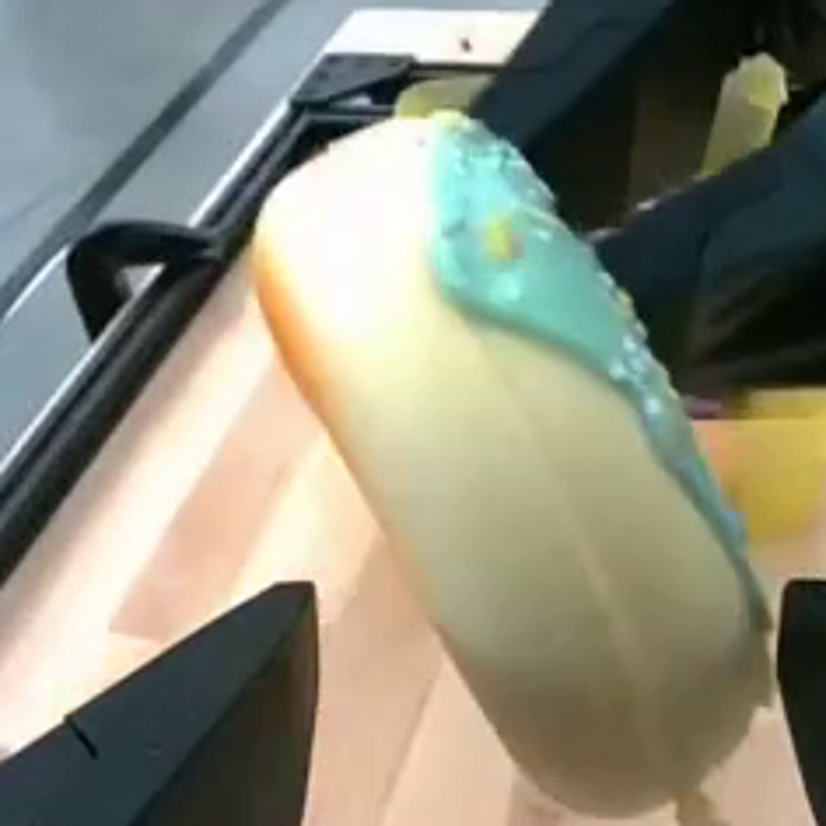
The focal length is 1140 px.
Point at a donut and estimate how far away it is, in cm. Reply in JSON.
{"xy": [453, 323], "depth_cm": 8.9}
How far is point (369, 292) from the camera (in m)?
0.09
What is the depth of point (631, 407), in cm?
9.0
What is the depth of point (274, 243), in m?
0.10
